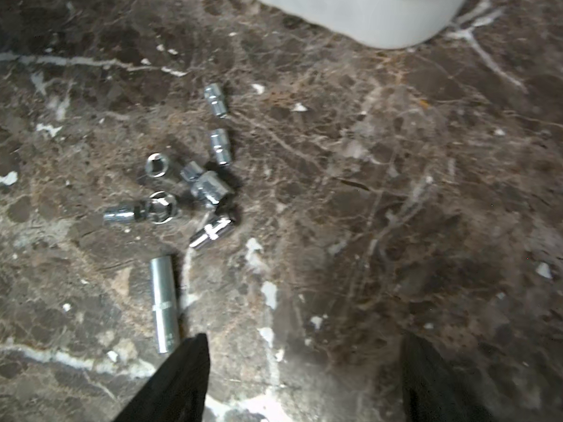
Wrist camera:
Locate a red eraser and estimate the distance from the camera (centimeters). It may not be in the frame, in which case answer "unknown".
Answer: unknown
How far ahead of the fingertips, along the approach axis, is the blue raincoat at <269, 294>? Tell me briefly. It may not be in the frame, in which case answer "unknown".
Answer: unknown
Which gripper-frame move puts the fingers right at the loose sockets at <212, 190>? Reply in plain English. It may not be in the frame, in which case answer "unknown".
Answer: 4.8 cm to the left, 0.2 cm up and 8.3 cm forward in the gripper frame.
